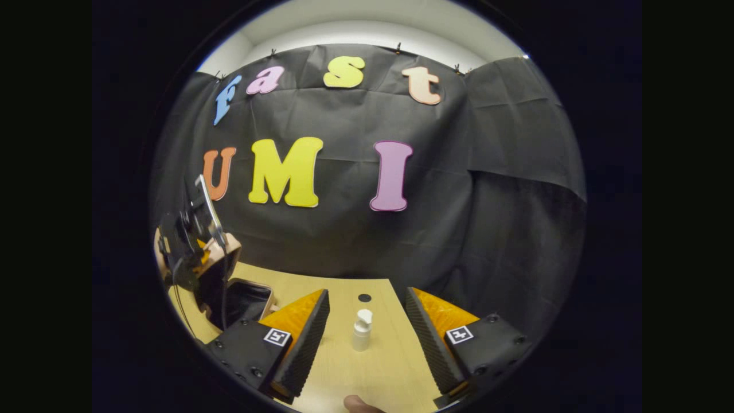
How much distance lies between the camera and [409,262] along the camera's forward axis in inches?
35.66

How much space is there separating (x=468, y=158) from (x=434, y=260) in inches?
25.22

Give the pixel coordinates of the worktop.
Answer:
(373, 373)

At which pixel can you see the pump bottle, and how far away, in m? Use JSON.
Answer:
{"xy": [360, 330], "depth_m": 0.394}

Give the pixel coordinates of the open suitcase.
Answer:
(246,298)

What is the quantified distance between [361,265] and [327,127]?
0.723 meters

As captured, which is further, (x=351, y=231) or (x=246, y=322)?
(x=351, y=231)

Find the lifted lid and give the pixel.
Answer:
(226,246)

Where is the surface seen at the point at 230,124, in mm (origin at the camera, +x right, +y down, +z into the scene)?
(-641, -532, 595)

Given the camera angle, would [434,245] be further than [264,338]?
Yes

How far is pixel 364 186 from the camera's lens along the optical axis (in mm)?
764

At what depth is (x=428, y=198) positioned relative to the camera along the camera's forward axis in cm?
83.8

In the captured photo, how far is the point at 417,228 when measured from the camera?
870 mm

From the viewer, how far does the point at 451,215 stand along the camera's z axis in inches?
34.41

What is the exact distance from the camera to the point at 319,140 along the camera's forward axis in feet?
2.309

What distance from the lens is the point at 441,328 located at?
83 millimetres

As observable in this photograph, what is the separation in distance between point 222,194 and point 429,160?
98.0 cm

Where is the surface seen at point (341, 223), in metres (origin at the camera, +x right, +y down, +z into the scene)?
(-0.101, -0.003, 0.798)

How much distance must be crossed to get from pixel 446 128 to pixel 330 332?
3.585ft

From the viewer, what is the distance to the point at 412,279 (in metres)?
0.937

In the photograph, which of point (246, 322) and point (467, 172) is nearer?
point (246, 322)
